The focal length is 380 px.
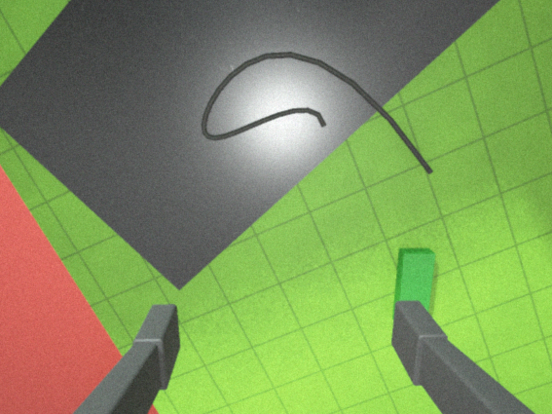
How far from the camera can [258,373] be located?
40.6 centimetres

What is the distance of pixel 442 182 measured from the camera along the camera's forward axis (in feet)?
1.17

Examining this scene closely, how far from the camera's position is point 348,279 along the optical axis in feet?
1.24

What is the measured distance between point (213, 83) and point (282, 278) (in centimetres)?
19.6

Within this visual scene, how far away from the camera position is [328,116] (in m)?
0.34

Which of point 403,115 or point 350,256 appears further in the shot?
point 350,256

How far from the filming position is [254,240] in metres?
0.37

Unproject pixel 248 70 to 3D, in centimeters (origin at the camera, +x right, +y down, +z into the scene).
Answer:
(-2.4, -11.7, 32.5)

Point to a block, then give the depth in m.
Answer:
[414,276], 0.362 m

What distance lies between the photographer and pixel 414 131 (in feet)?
1.12

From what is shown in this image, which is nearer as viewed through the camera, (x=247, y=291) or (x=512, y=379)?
(x=247, y=291)

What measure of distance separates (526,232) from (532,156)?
0.07 metres

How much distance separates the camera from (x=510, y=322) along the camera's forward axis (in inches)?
15.52

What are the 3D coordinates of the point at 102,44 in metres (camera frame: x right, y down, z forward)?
(-0.148, -0.139, 0.317)

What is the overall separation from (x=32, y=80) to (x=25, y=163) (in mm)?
76

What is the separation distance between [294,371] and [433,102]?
30.4 centimetres

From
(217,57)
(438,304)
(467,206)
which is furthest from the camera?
(438,304)

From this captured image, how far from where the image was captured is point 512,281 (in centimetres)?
38.2
